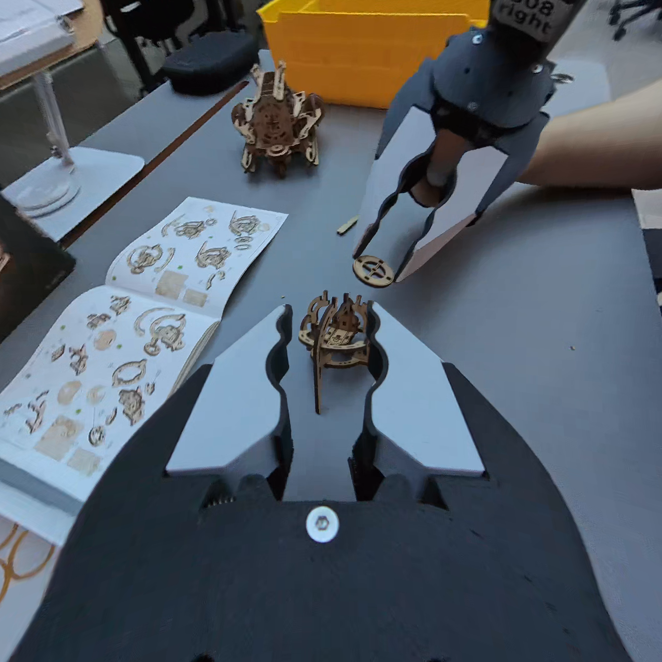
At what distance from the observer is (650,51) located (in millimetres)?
2070

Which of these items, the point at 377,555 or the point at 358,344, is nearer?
the point at 377,555

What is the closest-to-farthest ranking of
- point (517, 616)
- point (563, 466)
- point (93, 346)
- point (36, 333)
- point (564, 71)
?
point (517, 616) < point (563, 466) < point (93, 346) < point (36, 333) < point (564, 71)

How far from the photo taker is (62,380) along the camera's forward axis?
23.0cm

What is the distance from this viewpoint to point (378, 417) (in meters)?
0.075

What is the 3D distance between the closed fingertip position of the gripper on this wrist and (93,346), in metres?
0.224

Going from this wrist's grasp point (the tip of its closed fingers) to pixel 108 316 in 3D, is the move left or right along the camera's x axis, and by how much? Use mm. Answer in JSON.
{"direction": "left", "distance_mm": 202}

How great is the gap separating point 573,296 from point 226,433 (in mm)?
296

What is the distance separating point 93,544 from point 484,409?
0.092 meters

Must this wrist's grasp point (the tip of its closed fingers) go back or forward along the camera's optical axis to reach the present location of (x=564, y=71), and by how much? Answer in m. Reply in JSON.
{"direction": "forward", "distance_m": 0.295}

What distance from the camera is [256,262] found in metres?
0.289

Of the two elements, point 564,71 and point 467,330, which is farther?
point 564,71

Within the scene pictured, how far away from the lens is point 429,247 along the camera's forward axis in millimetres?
182

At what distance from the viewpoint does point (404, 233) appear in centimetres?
29.4

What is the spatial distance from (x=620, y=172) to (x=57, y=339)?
0.560m

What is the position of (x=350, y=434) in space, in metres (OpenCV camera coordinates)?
(0.014, 0.073, 0.197)

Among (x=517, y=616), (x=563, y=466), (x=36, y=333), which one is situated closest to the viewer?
(x=517, y=616)

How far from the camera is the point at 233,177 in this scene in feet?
1.203

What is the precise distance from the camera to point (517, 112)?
0.172 metres

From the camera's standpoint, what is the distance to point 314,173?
359mm

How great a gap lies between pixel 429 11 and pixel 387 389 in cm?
66.9

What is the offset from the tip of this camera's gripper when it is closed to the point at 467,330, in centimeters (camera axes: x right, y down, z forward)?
(11.5, 1.4, 7.9)

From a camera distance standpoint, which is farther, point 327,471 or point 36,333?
point 36,333

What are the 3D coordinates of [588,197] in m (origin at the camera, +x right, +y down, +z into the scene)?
(0.279, -0.145, 0.301)

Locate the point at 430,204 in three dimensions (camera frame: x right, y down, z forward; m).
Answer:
(0.093, -0.119, 0.260)

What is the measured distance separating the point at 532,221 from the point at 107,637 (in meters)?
0.380

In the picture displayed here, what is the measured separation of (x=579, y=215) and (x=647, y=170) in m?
0.071
